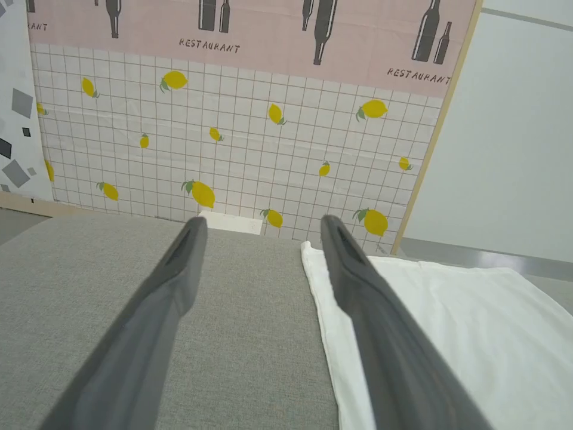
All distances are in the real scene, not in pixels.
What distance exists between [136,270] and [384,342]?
1.170ft

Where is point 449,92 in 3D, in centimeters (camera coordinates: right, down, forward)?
(45.6, -34.5, 85.6)

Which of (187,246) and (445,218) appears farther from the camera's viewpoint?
(445,218)

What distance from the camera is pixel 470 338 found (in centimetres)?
35.6

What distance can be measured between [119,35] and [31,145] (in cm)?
53.3

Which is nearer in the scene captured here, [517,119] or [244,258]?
[244,258]

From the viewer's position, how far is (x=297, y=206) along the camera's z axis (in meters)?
1.01

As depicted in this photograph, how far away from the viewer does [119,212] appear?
104.2cm

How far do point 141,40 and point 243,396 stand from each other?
93.1 cm

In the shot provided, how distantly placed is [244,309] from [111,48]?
2.926 ft

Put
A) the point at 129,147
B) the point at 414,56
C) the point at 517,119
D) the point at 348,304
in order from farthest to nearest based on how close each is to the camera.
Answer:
the point at 517,119, the point at 129,147, the point at 414,56, the point at 348,304

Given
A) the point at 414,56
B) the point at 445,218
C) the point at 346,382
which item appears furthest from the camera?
the point at 445,218

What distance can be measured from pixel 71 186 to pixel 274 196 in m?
0.76

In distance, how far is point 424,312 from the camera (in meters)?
0.38

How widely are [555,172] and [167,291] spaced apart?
1.47 meters

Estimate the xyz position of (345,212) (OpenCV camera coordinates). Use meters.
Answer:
(0.196, -0.011, 1.012)

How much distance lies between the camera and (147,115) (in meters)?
0.88

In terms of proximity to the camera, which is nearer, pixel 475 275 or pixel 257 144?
pixel 475 275

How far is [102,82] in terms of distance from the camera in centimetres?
83.2

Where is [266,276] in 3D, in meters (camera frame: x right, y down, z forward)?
(-0.027, 0.082, 0.391)

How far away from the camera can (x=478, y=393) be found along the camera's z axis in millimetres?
289

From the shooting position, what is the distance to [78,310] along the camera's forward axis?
284 mm

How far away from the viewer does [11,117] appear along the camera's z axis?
2.874ft
